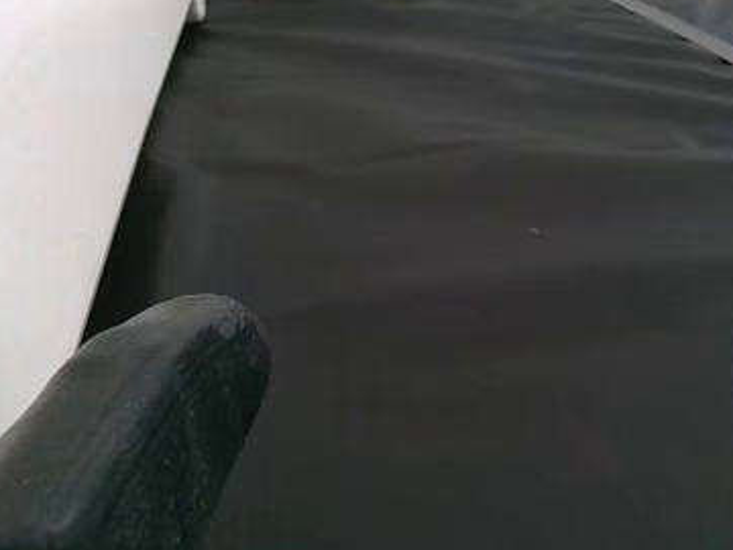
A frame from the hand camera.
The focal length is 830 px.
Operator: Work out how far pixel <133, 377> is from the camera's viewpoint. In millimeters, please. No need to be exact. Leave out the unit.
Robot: 74
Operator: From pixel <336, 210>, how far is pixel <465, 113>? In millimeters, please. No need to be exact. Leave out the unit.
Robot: 107
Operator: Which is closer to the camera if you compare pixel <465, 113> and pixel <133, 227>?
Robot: pixel <133, 227>
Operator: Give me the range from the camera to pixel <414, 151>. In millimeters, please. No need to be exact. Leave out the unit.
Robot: 317
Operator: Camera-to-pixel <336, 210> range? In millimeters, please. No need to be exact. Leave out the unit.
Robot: 277
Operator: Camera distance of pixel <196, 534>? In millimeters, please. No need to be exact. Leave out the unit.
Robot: 86
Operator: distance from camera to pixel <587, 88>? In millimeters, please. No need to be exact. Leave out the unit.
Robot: 384
